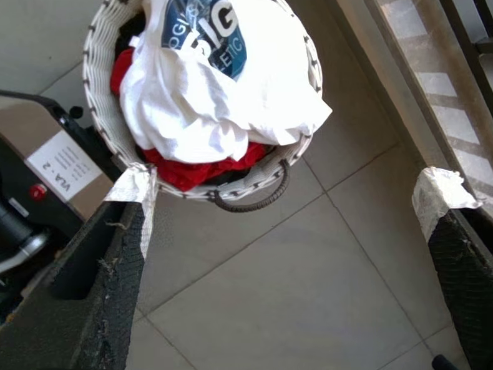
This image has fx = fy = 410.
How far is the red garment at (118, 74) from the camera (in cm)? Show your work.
True size ≈ 8.2 cm
Edges: (111, 91), (129, 48)
Size in pixels = sqrt((129 - 111)^2 + (91 - 48)^2) = 47 px
Distance from the camera = focal length * true size / size in pixels = 410 * 8.2 / 47 = 71.5 cm
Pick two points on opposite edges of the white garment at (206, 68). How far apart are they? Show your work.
True size ≈ 29.0 cm
Edges: (134, 53), (315, 92)
Size in pixels = sqrt((315 - 134)^2 + (92 - 53)^2) = 185 px
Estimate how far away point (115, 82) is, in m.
0.693
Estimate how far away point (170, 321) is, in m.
1.257
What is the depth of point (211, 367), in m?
1.318
